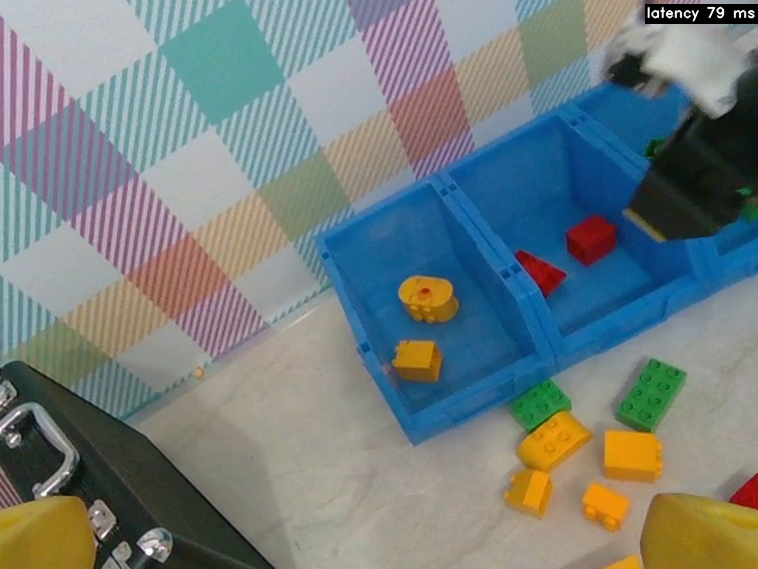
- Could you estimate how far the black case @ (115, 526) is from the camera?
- 14.2 inches
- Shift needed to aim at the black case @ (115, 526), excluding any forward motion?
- Left 6.4 inches, then down 8.2 inches
